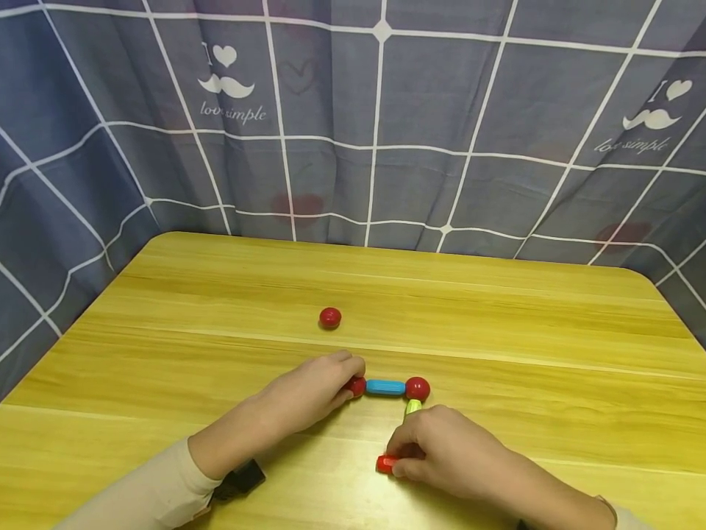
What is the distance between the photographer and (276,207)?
65.5 cm

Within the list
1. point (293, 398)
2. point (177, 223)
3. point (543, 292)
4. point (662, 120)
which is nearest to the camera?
point (293, 398)

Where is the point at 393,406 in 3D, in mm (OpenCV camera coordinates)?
(55, 212, 457)

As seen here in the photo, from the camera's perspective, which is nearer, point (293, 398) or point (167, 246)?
point (293, 398)

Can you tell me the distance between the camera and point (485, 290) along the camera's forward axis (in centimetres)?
62.0

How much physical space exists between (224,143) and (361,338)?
1.396 ft

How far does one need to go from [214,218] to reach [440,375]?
55.1 centimetres

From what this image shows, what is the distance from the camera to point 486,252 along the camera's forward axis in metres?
0.691

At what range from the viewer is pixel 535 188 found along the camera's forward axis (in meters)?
0.566

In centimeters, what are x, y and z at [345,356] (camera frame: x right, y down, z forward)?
(-0.9, 12.3, 41.2)

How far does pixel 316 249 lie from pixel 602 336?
1.746 ft

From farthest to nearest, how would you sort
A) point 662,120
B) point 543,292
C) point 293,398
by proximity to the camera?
1. point 543,292
2. point 662,120
3. point 293,398

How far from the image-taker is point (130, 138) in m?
0.608

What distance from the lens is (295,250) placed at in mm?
677

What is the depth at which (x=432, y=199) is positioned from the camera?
61.3cm

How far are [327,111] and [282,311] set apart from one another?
357 mm

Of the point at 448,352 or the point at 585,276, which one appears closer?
the point at 448,352

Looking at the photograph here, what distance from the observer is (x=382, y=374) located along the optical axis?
0.483 metres

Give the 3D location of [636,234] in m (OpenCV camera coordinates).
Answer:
(0.530, -0.062, 0.616)

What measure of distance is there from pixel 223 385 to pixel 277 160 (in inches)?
15.54

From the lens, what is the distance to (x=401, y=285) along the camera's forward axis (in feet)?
2.024

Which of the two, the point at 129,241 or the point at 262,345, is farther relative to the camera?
the point at 129,241

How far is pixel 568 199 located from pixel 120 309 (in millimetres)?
773
